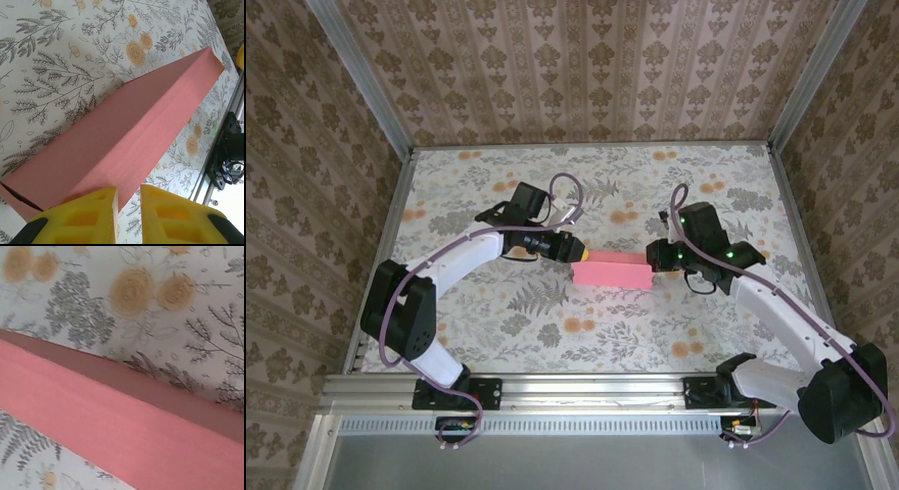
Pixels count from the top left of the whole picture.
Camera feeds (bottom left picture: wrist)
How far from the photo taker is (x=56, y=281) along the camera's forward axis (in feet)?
1.222

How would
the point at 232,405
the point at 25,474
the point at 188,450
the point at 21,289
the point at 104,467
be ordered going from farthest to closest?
the point at 21,289, the point at 25,474, the point at 232,405, the point at 104,467, the point at 188,450

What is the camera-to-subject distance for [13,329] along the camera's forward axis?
1.302 feet

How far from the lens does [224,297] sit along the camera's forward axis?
0.269 m

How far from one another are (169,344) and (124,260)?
0.286ft

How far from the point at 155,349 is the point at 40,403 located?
14.3 centimetres

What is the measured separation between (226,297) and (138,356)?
81 millimetres

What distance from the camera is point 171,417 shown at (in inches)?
5.13

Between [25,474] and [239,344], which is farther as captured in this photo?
[25,474]

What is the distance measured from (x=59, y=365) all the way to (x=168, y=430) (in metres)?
0.058

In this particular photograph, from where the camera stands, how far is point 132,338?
312 mm

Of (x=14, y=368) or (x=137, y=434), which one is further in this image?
(x=14, y=368)

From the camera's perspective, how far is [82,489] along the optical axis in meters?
0.319

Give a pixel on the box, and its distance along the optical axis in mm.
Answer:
[159, 432], 132 mm

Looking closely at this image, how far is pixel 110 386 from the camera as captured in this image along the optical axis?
0.494 feet

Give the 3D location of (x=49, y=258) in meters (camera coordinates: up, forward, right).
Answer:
(0.102, 0.383, -0.065)

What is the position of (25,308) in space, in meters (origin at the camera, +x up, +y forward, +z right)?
(0.056, 0.392, -0.088)

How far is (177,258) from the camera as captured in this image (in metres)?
0.297
